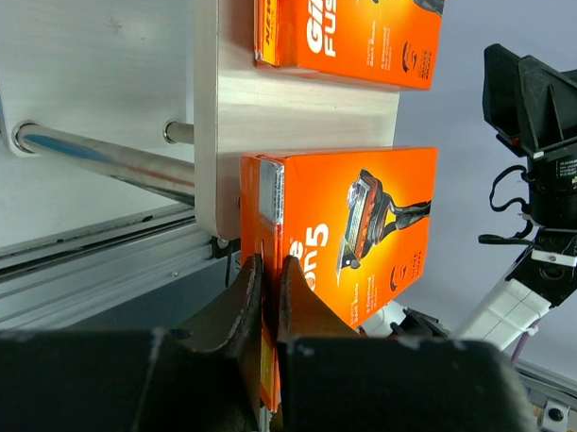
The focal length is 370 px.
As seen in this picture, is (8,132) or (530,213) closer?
(8,132)

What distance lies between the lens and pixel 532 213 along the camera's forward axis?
416mm

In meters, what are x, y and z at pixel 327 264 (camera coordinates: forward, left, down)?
(0.173, -0.018, 0.023)

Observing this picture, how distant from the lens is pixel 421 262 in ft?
0.907

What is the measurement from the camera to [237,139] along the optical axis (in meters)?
0.168

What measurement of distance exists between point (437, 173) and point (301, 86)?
2.174 feet

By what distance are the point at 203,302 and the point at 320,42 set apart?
60.1 cm

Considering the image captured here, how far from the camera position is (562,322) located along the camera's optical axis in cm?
69.3

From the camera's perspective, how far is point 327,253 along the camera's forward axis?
17.2 centimetres

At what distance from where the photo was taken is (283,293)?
0.099 m

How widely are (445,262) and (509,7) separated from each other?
508 millimetres

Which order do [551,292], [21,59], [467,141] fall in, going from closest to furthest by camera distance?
[21,59] < [551,292] < [467,141]

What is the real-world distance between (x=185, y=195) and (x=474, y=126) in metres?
0.694

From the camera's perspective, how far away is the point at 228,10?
14.4 centimetres

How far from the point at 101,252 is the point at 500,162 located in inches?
27.96

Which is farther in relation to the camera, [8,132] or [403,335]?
[403,335]

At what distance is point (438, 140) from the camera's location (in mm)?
770

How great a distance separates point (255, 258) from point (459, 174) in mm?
727

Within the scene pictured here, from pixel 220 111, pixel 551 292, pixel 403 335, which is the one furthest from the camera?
pixel 403 335

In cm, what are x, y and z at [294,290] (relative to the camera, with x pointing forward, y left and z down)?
(10.1, -0.2, 2.0)

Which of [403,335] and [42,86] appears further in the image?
[403,335]

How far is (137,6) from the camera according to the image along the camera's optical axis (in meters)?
0.398

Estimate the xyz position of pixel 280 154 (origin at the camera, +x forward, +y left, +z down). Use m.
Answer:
(0.149, 0.003, -0.025)
